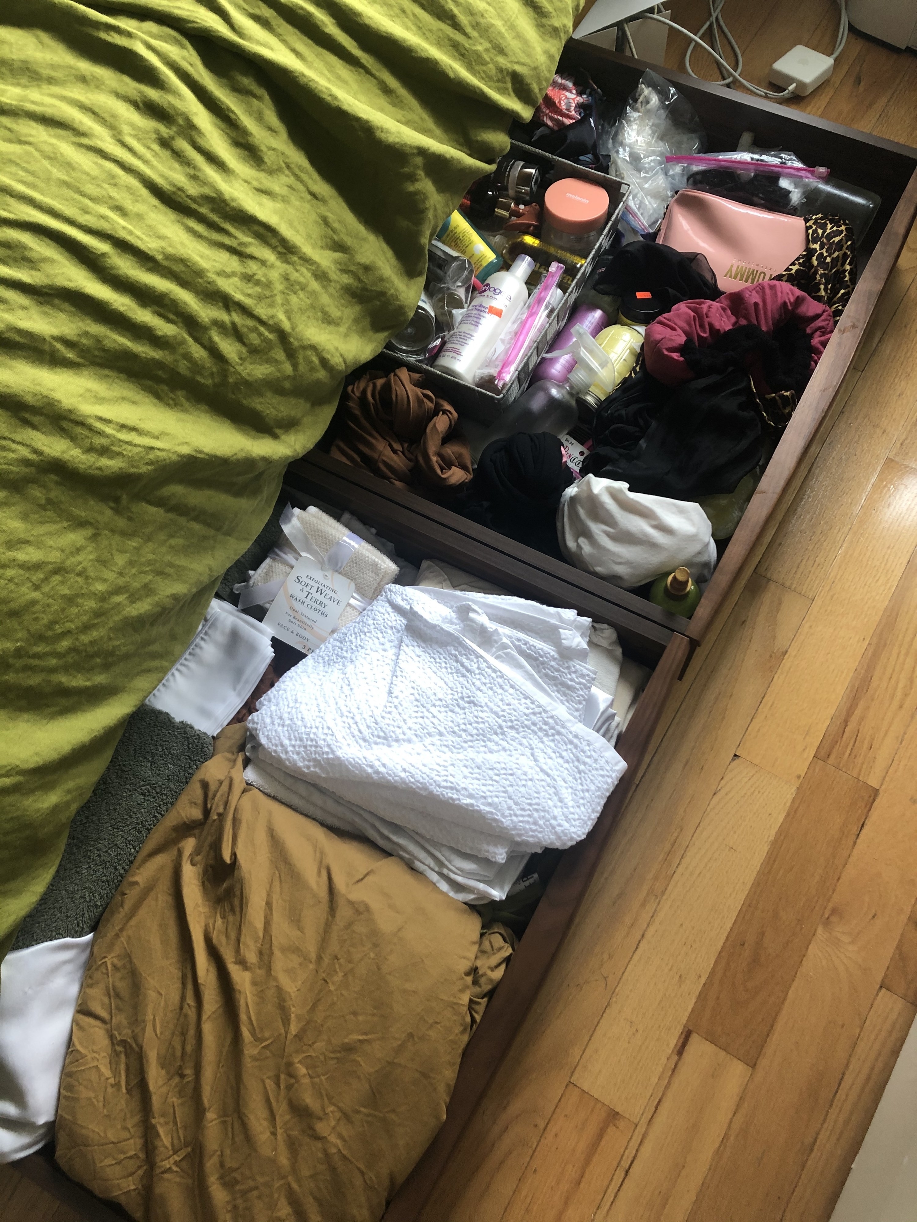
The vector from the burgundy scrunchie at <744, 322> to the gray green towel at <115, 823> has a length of 0.876 m.
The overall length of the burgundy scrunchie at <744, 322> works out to 0.217 m.
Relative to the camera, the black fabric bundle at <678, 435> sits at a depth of 1.144 m.
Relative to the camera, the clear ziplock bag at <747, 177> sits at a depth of 1.328 m.
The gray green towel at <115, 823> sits 0.968 m from the camera.
